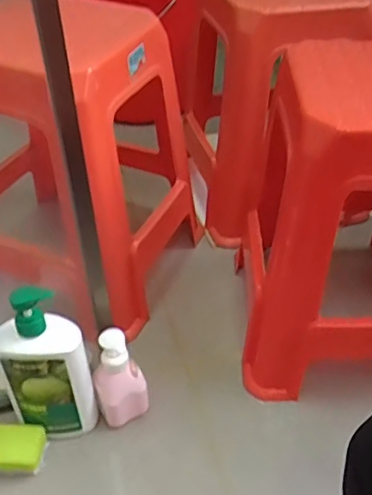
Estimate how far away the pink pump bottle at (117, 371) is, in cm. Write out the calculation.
Endpoints: (100, 332), (137, 417)
Actual span: about 13.3 cm
Span in pixels = sqrt((137 - 100)^2 + (417 - 332)^2) = 93 px
Focal length: about 560 px
Distance from the camera = focal length * actual span / span in pixels = 560 * 13.3 / 93 = 80.1 cm
